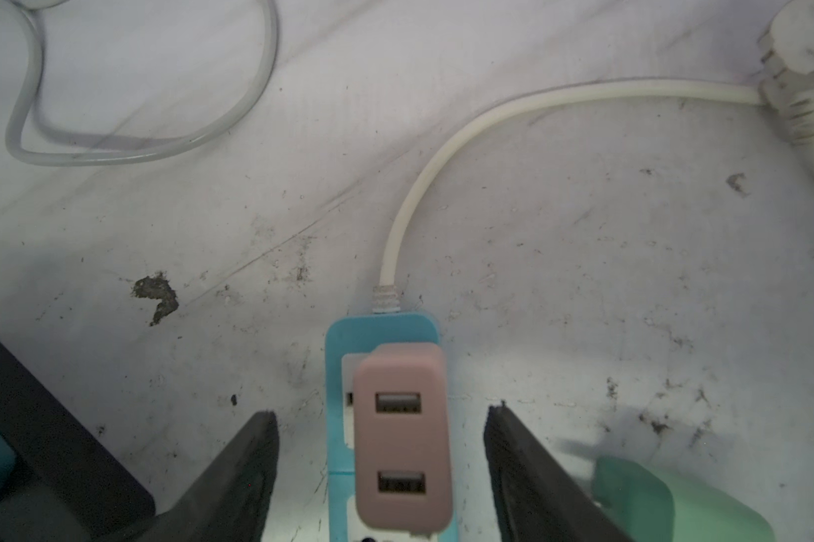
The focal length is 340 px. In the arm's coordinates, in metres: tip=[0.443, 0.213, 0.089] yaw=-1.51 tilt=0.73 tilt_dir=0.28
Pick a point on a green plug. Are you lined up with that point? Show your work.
Green plug: at (671, 498)
Spot straight below the gripper: (374, 425)
Error right in the picture ≈ 0.096 m
Error up in the picture ≈ -0.030 m
Picture right, in the arm's axes = (cos(yaw), sin(yaw)) = (cos(-1.51), sin(-1.51)) = (0.061, -0.998)
Picture up, in the arm's axes = (-sin(yaw), cos(yaw)) = (0.998, 0.061)
Move = error right × picture right + error up × picture up = 0.096 × (0.061, -0.998) + (-0.030) × (0.998, 0.061) = (-0.024, -0.098) m
New position = tip + move = (0.443, 0.213) + (-0.024, -0.098) = (0.419, 0.115) m
Length of the move = √((-0.024)² + (-0.098)²) = 0.101 m
Lined up (within 0.02 m)? 0.101 ≥ 0.02, so no
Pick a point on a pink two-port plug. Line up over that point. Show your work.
Pink two-port plug: at (402, 437)
Spot straight below the gripper: (374, 425)
Error right in the picture ≈ 0.008 m
Error up in the picture ≈ 0.000 m
Picture right, in the arm's axes = (cos(yaw), sin(yaw)) = (cos(-1.51), sin(-1.51)) = (0.061, -0.998)
Picture up, in the arm's axes = (-sin(yaw), cos(yaw)) = (0.998, 0.061)
Move = error right × picture right + error up × picture up = 0.008 × (0.061, -0.998) + 0.000 × (0.998, 0.061) = (0.000, -0.008) m
New position = tip + move = (0.443, 0.213) + (0.000, -0.008) = (0.443, 0.205) m
Length of the move = √(0.000² + (-0.008)²) = 0.008 m
Lined up to begin with (within 0.02 m)? 0.008 < 0.02, so yes
